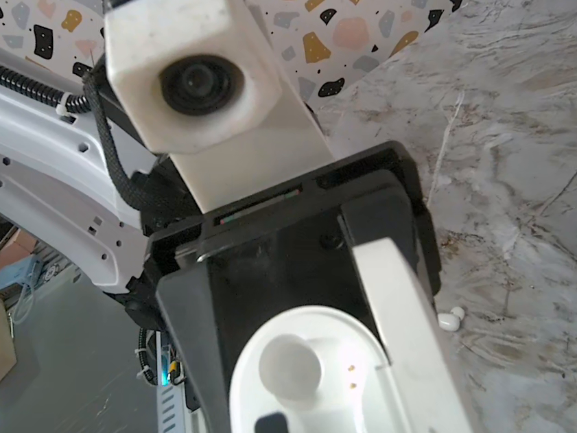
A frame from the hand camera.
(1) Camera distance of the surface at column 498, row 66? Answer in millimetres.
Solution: 584 millimetres
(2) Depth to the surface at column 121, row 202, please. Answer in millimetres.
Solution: 299 millimetres
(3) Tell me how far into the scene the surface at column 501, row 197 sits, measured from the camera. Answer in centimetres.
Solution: 48.1 centimetres
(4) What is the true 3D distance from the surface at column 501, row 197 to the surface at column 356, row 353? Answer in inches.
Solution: 16.7 inches
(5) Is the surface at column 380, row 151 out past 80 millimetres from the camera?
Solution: Yes
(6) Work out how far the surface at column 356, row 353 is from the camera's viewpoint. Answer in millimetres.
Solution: 114 millimetres
